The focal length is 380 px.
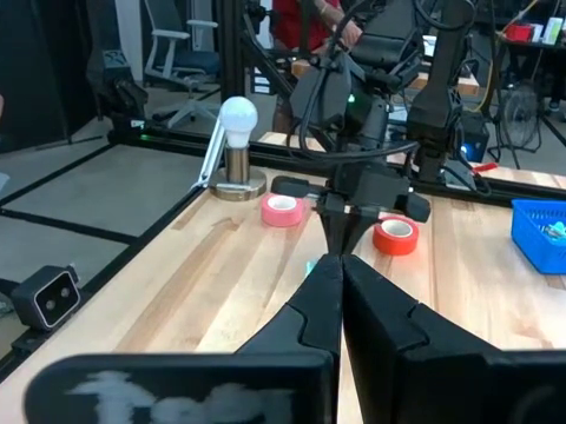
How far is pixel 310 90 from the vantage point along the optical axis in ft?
1.253

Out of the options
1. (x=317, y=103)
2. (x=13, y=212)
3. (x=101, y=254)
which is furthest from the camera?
(x=13, y=212)

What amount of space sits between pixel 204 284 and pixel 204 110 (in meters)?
2.991

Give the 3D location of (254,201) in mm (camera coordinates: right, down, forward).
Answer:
(-46, -16, 629)

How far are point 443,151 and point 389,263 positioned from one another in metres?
0.251

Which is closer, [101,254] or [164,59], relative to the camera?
[101,254]

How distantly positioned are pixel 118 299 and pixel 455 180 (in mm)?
557

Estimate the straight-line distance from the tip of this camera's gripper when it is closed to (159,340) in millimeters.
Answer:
330

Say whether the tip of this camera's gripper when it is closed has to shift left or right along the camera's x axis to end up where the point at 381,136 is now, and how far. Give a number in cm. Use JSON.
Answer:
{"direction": "right", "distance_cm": 9.0}

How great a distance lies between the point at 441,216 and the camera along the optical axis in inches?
23.65

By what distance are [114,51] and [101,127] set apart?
2814mm

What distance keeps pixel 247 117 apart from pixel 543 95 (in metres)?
4.104

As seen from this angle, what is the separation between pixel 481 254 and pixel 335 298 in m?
0.514

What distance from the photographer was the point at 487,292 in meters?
0.451

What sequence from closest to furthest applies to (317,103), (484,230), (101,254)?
(317,103) → (484,230) → (101,254)

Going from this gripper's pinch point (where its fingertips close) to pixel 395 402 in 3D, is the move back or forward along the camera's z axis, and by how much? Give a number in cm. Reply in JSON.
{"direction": "back", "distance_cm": 4.4}

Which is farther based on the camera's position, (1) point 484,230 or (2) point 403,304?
(1) point 484,230

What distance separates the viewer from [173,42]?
2.845 metres

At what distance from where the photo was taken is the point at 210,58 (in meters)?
3.089

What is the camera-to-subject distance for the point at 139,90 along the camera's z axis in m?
0.768

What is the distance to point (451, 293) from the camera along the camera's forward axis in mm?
448

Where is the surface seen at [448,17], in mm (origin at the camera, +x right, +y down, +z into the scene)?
(230, -270, 512)

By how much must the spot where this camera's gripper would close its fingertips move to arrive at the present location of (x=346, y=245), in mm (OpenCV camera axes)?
(56, 22, 342)

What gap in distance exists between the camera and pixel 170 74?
3044 millimetres

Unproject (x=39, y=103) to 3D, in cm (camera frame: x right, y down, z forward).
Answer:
(-168.7, -75.8, 278.0)

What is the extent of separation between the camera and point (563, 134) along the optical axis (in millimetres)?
3440
